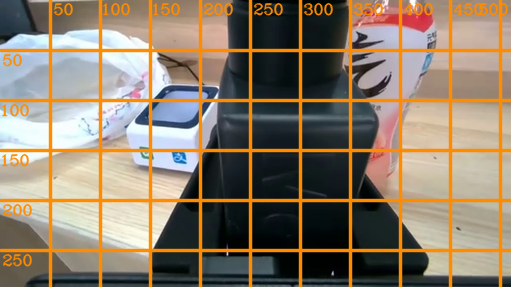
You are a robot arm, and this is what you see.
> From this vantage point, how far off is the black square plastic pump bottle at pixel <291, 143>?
approx. 0.058 m
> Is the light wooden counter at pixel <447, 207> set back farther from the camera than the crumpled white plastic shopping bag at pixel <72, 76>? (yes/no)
no
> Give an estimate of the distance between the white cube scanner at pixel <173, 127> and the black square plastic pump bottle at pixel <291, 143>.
approx. 0.267 m
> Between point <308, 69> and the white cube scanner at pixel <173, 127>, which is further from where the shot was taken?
the white cube scanner at pixel <173, 127>
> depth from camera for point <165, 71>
approx. 0.496 m
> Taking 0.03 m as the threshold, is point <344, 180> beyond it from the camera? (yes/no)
yes
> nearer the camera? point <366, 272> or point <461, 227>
point <366, 272>
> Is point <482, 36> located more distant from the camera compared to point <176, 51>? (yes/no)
no
